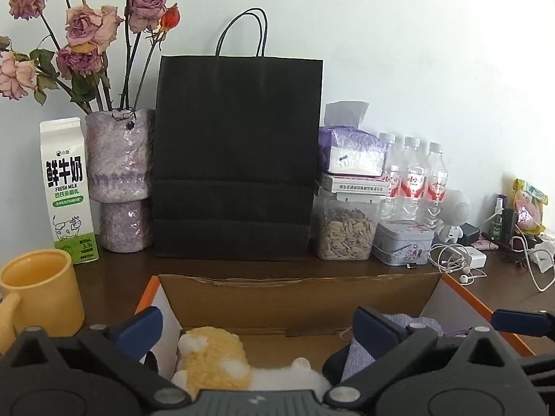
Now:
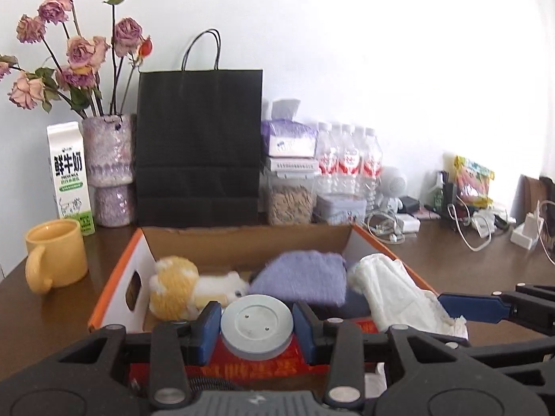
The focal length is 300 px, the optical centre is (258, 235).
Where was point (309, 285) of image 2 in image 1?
hidden
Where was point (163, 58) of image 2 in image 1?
[191, 42]
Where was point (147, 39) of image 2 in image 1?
[173, 7]
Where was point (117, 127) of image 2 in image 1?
[129, 126]
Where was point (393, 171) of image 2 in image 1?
[457, 195]
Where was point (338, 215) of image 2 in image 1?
[403, 250]
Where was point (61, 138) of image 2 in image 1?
[56, 139]
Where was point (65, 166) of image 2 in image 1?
[60, 175]
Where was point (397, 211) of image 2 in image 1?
[457, 242]
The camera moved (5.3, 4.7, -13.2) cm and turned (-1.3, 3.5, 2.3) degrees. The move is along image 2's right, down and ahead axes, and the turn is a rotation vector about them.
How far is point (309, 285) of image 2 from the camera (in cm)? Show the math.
Match in image 1: hidden, so can't triangulate
Depth by eye ≈ 30.3 cm
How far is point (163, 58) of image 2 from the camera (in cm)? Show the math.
Match in image 1: (191, 42)
Lens distortion: too large to triangulate
Depth by eye ≈ 57.9 cm
